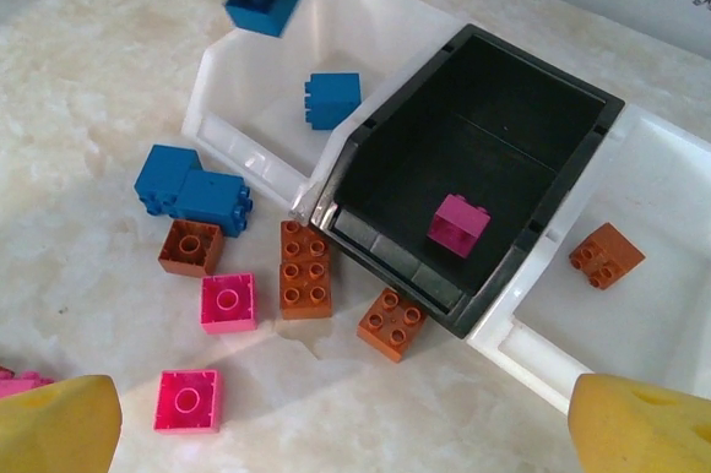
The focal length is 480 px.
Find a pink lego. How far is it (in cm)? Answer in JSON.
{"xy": [459, 223], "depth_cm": 31.1}
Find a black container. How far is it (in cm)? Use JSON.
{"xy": [494, 126], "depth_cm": 38.3}
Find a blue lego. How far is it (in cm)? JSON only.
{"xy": [258, 10], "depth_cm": 23.5}
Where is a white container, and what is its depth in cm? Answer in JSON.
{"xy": [358, 25], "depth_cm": 40.2}
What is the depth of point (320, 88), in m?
0.369
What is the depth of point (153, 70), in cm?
42.4
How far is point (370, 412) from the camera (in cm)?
28.3
